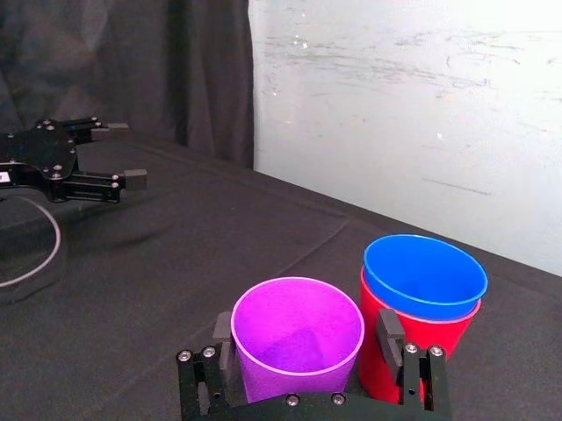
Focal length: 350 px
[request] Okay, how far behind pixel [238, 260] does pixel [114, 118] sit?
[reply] 396 millimeters.
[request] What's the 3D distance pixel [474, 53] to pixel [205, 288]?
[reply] 563 millimeters.
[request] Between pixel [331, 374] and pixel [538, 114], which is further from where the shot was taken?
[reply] Pixel [538, 114].
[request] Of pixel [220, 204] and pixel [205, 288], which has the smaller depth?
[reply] Pixel [205, 288].
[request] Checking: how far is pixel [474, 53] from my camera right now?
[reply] 559 millimeters.
